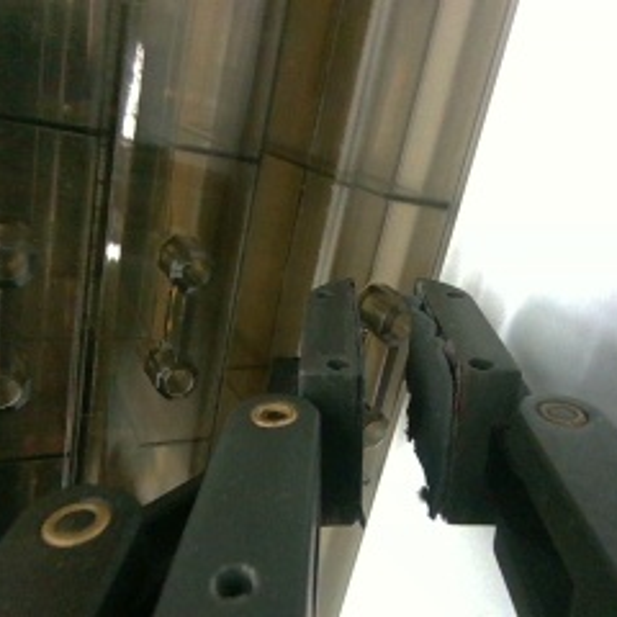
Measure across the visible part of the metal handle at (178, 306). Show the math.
True size ≈ 3.1 cm
Endpoints: (167, 397), (187, 236)
Size in the image = √((187 − 167)² + (397 − 236)²) = 162 px
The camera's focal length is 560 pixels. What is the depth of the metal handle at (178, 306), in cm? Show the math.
Depth = focal length × true size / size in the image = 560 × 3.1 / 162 = 10.7 cm
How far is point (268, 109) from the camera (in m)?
0.10
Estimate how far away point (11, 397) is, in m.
0.09
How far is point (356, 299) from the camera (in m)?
0.10
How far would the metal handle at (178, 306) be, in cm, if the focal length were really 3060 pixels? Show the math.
Depth = focal length × true size / size in the image = 3060 × 3.1 / 162 = 58.6 cm
